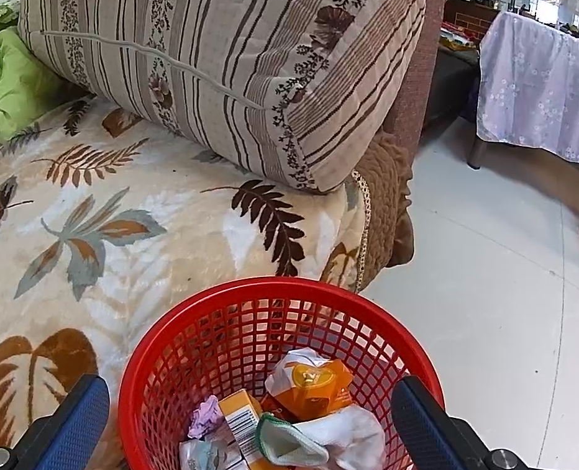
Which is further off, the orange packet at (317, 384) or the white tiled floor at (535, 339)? white tiled floor
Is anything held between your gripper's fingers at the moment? No, I don't appear to be holding anything; my fingers are apart over the things below.
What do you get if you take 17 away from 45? Taking 17 away from 45 leaves 28.
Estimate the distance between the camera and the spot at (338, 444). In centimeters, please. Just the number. 23.0
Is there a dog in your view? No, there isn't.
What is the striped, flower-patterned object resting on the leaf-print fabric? It looks like a large cushion or pillow.
